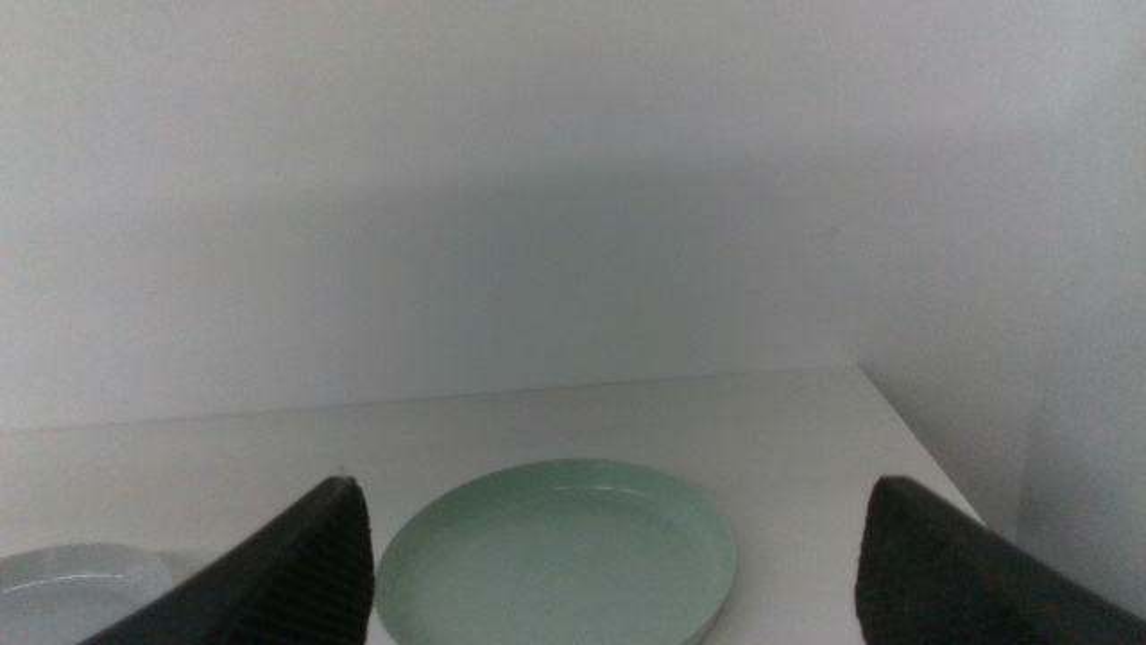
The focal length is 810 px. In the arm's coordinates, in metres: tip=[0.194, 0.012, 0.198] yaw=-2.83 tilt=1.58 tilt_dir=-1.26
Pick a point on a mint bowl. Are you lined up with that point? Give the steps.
Mint bowl: pixel (557, 554)
Going straight down, the gripper lands: below the picture
Error right in the picture ≈ -0.025 m
Error up in the picture ≈ 0.283 m
Picture right, in the arm's axes = (cos(yaw), sin(yaw)) = (cos(-2.83), sin(-2.83)) = (-0.952, -0.307)
Picture up, in the arm's axes = (-sin(yaw), cos(yaw)) = (0.307, -0.952)
Move = error right · picture right + error up · picture up = -0.025 · (-0.952, -0.307) + 0.283 · (0.307, -0.952) = (0.111, -0.262) m
New position = tip + move = (0.194, 0.012) + (0.111, -0.262) = (0.305, -0.250) m
Length of the move = √(0.111² + (-0.262)²) = 0.285 m
Lined up (within 0.02 m)? 0.285 ≥ 0.02, so no
